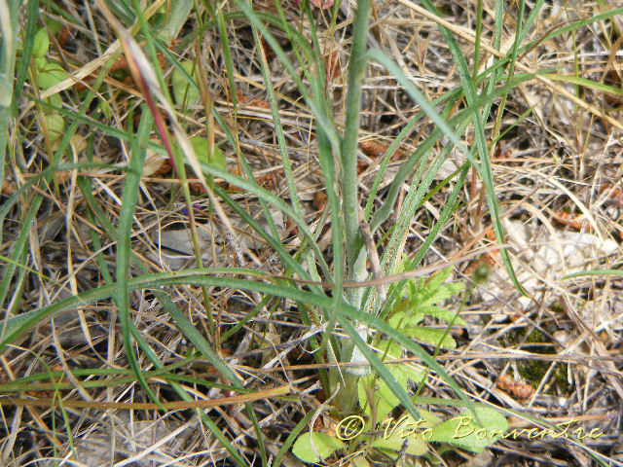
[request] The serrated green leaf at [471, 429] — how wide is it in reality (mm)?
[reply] 17 mm.
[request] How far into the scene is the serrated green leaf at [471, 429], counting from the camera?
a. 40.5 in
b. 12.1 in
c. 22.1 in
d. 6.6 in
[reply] b. 12.1 in
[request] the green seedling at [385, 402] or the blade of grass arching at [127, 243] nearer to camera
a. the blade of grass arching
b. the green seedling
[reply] a. the blade of grass arching
